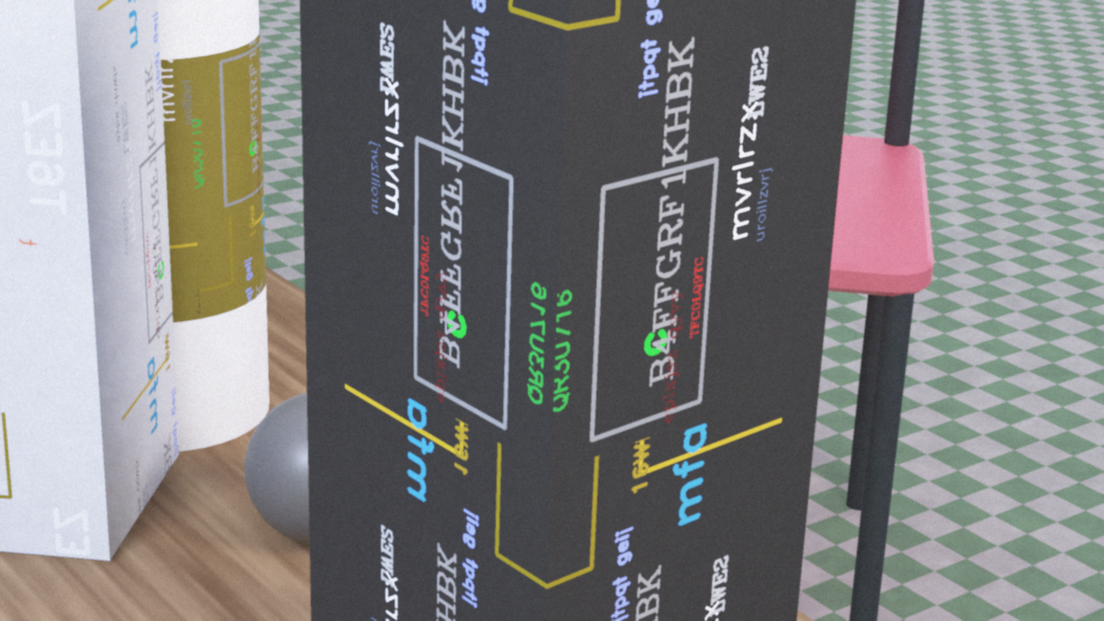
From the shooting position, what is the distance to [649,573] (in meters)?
0.339

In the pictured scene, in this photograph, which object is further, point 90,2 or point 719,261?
point 90,2

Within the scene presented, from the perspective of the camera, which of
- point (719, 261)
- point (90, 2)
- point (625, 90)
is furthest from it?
point (90, 2)

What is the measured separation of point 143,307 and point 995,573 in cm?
180.7

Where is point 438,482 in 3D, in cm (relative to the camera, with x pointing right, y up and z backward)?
(-2.0, -3.1, -34.1)

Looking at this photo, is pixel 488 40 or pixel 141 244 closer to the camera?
pixel 488 40

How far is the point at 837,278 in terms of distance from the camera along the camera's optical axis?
5.853ft

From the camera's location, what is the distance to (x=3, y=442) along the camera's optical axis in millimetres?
475

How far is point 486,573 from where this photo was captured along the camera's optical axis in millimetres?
335

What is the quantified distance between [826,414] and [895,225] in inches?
27.61

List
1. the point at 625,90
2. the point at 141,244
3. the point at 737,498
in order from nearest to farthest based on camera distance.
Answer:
the point at 625,90 → the point at 737,498 → the point at 141,244

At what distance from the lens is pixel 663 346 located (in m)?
0.322

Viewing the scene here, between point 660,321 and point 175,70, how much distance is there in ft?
0.744

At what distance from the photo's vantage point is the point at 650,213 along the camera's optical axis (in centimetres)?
31.0

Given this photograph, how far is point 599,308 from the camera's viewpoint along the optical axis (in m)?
0.309

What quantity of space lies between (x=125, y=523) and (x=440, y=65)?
22.7cm

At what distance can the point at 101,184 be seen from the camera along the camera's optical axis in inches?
18.01

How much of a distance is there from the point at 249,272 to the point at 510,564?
23.3 centimetres

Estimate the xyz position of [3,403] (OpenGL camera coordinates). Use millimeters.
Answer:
(-136, -23, -471)

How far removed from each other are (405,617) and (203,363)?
7.70 inches

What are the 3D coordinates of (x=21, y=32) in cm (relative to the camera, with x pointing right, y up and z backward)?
(-12.1, 6.3, -43.4)

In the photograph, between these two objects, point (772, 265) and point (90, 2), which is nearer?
point (772, 265)

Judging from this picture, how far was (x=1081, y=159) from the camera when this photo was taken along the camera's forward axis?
11.891 ft
